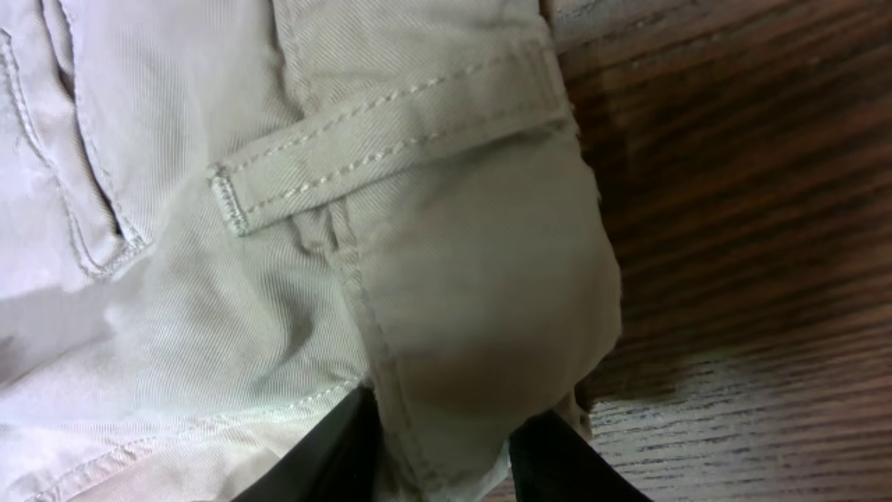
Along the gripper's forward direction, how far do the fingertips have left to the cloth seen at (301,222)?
1.5 centimeters.
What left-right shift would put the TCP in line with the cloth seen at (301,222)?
2.9 centimeters left.
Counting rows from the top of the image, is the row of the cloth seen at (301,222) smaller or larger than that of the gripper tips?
Smaller.
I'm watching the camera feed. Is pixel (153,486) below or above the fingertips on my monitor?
Below.
